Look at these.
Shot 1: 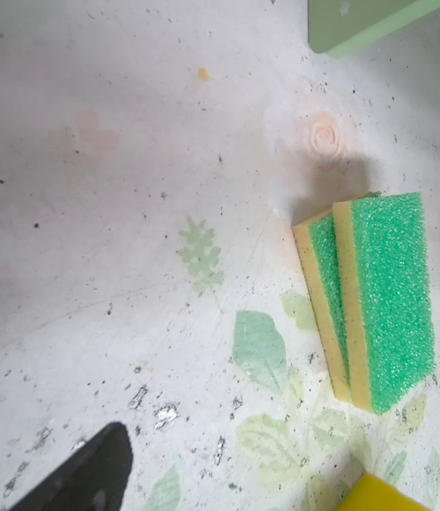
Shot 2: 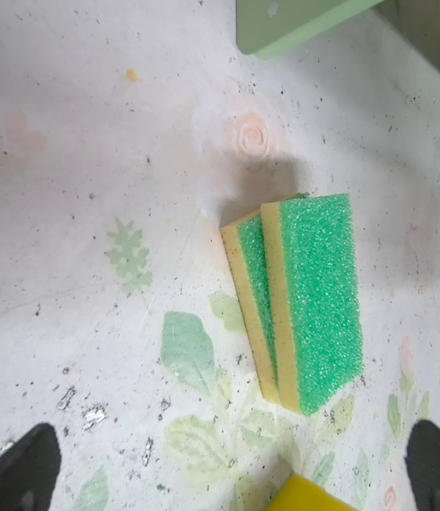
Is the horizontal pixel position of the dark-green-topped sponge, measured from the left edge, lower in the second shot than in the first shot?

Yes

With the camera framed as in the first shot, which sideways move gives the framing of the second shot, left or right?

Right

